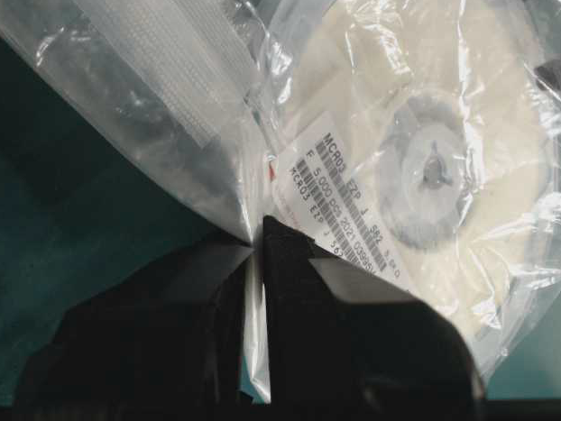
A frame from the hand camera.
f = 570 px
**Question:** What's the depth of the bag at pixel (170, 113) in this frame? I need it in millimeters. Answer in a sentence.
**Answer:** Relative to the camera, the bag at pixel (170, 113) sits at a depth of 141 millimeters.

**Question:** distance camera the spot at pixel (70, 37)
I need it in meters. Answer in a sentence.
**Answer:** The spot at pixel (70, 37) has a depth from the camera of 0.127 meters.

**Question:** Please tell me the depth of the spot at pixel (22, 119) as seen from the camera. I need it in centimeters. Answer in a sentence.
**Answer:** Looking through the camera, the spot at pixel (22, 119) is about 11.3 centimeters away.

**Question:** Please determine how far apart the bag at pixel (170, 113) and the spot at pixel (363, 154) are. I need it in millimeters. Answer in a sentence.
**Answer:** Taking depth into account, the bag at pixel (170, 113) and the spot at pixel (363, 154) are 62 millimeters apart.

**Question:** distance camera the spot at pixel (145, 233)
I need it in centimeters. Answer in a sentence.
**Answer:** The spot at pixel (145, 233) appears at a camera distance of 13.2 centimeters.

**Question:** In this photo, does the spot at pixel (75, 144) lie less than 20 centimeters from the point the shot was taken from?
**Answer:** yes

